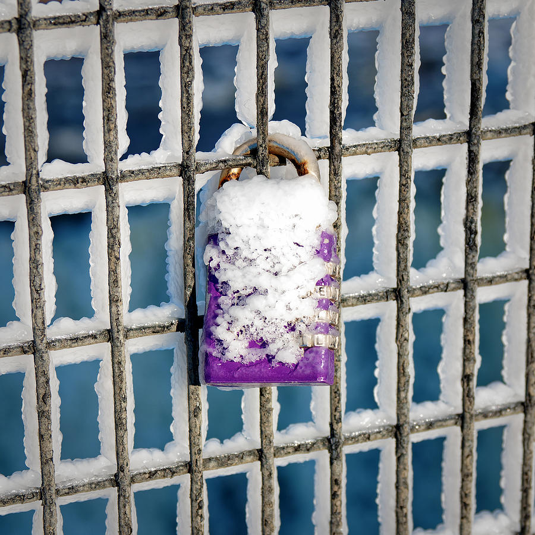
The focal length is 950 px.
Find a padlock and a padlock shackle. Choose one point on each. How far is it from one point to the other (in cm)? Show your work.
Padlock: at (270, 276), depth: about 27.7 cm
Padlock shackle: at (275, 154), depth: about 29.5 cm
Offset across the image: about 3.8 cm
Depth offset = 29.5 - 27.7 = 1.8 cm
Distance = sqrt(offset across the image^2 + depth offset^2) = sqrt(3.8^2 + 1.8^2) = 4.2 cm
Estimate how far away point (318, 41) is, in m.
0.300
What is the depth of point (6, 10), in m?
0.274
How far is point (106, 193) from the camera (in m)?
0.288
